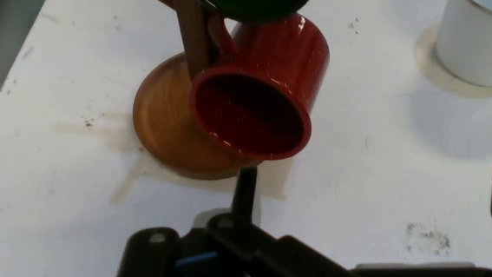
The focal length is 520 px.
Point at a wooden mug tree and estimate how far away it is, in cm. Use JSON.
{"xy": [168, 133], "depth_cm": 47.9}
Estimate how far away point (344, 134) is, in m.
0.491
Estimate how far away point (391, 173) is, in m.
0.464
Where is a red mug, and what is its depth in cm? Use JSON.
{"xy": [252, 101], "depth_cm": 46.1}
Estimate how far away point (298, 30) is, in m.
0.410
